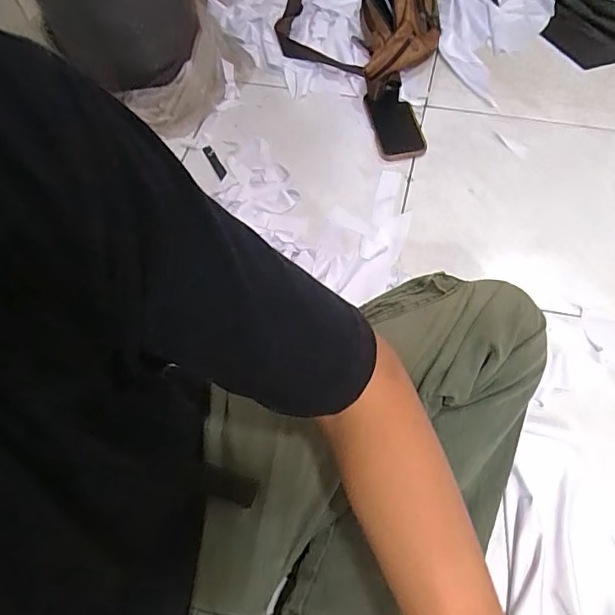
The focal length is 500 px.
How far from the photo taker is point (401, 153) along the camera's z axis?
2.874 ft

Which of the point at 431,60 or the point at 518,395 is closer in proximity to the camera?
the point at 518,395

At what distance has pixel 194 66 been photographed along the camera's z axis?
0.951m

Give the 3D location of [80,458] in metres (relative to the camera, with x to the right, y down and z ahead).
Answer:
(-0.196, 0.132, 0.461)

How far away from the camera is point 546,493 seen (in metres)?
0.558

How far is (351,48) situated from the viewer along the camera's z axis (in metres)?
1.010

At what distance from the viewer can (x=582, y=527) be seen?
53.9 cm

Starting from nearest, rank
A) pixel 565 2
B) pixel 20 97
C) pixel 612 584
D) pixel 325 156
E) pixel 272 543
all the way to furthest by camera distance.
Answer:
pixel 20 97 → pixel 272 543 → pixel 612 584 → pixel 325 156 → pixel 565 2

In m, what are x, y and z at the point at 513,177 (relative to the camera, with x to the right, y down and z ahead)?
(0.347, -0.219, 0.803)

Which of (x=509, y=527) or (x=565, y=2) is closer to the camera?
(x=509, y=527)

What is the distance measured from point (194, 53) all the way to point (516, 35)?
0.685 metres

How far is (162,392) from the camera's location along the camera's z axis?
0.482 metres

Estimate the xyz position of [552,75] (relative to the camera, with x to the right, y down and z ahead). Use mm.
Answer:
(470, -443, 902)

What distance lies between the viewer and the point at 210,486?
18.66 inches

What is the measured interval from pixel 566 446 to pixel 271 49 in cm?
92.8

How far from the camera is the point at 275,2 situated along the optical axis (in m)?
1.119

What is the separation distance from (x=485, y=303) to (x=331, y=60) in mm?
714

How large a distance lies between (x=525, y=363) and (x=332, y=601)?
0.947 ft

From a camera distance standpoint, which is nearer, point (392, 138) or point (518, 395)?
point (518, 395)

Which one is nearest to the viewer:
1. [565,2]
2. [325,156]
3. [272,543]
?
[272,543]

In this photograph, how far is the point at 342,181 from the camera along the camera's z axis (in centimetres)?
84.5

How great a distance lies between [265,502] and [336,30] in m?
0.949

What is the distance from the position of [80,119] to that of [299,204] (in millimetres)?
649
